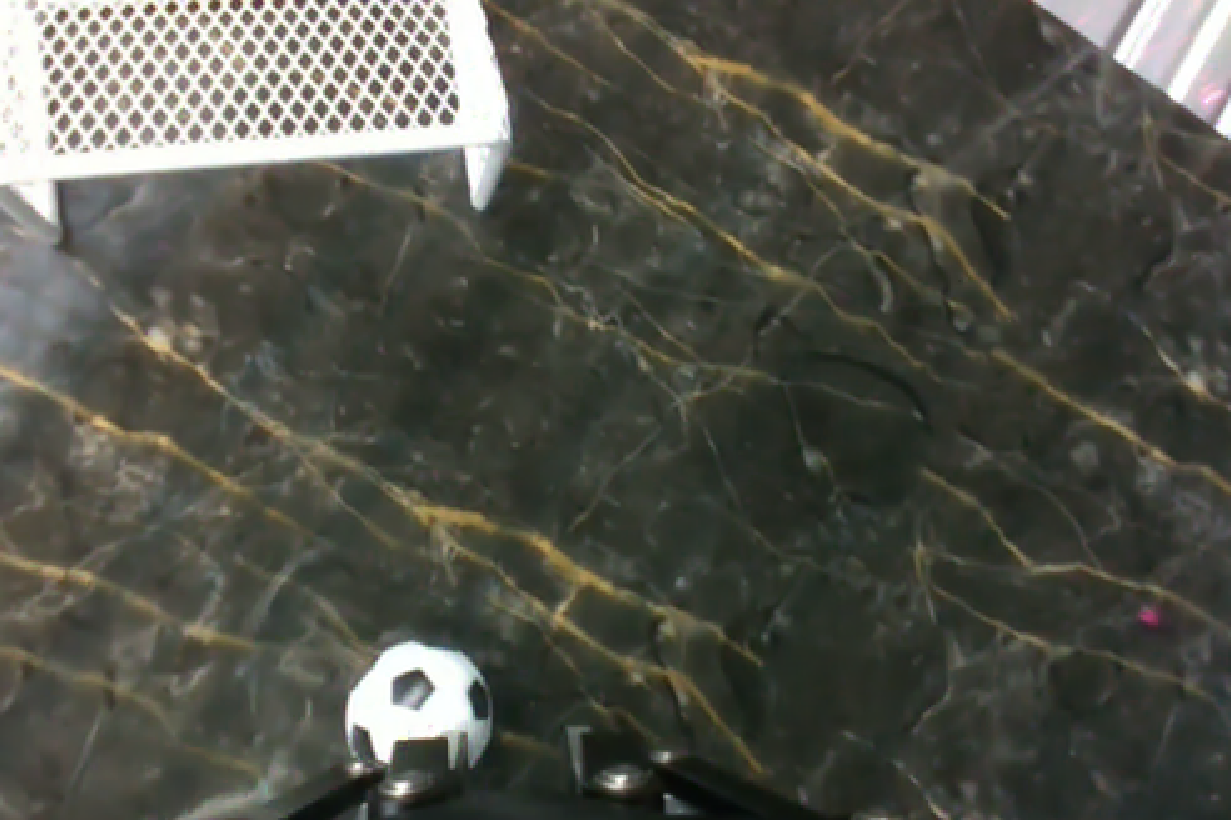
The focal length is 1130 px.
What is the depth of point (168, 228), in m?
0.29
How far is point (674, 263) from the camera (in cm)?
31.4
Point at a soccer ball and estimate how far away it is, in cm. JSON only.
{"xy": [419, 698], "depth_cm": 26.6}
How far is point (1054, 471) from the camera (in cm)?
32.7
